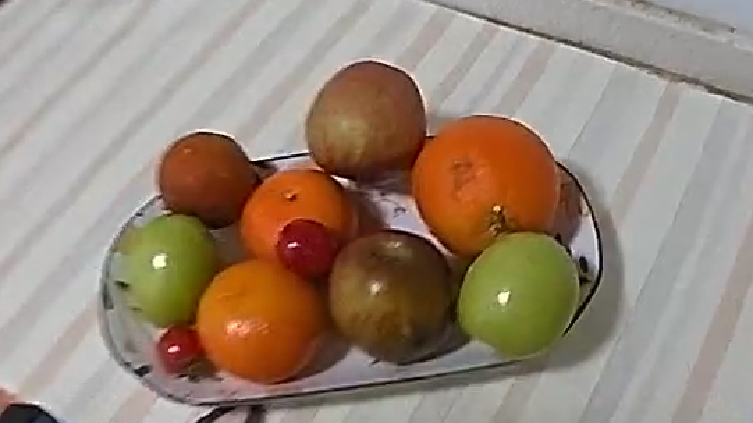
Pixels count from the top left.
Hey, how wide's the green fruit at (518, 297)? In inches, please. 2.1
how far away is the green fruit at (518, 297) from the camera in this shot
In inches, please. 15.6
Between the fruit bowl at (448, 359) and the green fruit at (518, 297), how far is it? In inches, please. 2.4
